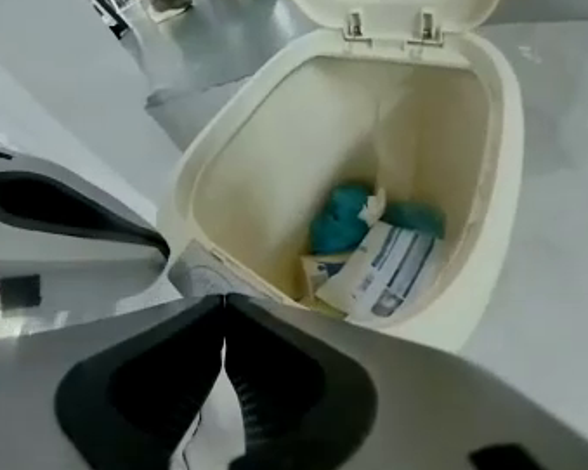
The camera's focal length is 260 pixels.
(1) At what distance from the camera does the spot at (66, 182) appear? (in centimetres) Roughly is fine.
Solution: 10 centimetres.
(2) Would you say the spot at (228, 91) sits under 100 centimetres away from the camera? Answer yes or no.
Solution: Yes.
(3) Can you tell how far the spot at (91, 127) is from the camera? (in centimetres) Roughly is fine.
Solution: 36 centimetres.
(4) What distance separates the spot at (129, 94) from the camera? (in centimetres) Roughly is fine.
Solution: 43 centimetres.
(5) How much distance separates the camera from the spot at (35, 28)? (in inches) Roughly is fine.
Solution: 8 inches.
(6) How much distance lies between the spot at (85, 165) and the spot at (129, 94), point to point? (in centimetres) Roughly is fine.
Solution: 19 centimetres.
